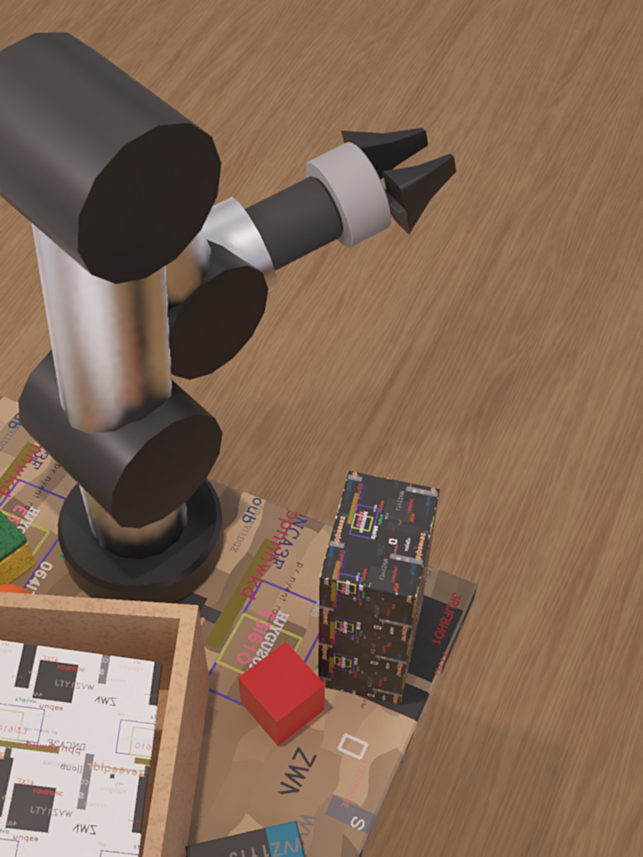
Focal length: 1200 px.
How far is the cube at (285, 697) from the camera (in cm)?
91.1
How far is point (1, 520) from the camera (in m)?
0.944
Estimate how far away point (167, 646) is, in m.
0.841
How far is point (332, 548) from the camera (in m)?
0.787
